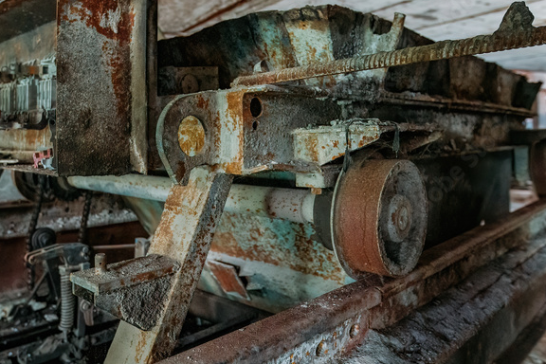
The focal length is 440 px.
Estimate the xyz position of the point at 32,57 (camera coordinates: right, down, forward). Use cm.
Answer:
(-104, -54, 180)

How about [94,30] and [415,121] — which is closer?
[94,30]

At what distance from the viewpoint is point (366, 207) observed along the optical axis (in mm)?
1450

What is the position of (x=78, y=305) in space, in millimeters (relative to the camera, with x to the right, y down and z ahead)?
(-964, 608, 2148)

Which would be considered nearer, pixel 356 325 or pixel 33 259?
pixel 356 325

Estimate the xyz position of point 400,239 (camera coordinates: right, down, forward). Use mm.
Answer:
(418, 187, 1542)

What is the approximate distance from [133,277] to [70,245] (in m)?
1.43

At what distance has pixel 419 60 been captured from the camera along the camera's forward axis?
41.3 inches

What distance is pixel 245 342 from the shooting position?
3.61ft

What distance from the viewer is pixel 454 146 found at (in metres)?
2.50

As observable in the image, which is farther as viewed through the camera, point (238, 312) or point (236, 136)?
point (238, 312)

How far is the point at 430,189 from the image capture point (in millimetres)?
2437

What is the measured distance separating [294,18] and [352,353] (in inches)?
43.4

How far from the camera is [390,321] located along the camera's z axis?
5.18ft

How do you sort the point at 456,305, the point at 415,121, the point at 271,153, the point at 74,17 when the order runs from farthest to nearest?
the point at 415,121 → the point at 456,305 → the point at 271,153 → the point at 74,17

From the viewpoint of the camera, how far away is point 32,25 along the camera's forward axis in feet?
5.71

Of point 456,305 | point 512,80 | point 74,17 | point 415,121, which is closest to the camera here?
point 74,17

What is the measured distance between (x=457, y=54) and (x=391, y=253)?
0.78 meters

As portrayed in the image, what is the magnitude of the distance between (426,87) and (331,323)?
4.47 ft

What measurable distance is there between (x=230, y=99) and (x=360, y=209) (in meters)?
0.55

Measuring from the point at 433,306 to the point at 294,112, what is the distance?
0.95 meters

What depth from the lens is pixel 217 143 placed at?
135cm

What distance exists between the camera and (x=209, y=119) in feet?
4.47
